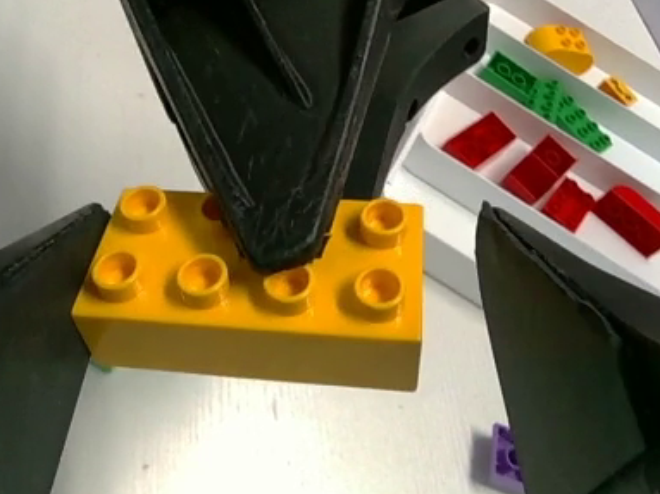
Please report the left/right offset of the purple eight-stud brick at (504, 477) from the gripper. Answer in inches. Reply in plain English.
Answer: The side offset from the fingertips to the purple eight-stud brick at (504, 477) works out to 4.5 inches right.
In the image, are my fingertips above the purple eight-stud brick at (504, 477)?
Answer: Yes.
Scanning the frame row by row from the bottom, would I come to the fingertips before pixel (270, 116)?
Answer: Yes.
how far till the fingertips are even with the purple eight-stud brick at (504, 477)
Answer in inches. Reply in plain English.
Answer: The gripper's remaining advance to be level with the purple eight-stud brick at (504, 477) is 0.7 inches.
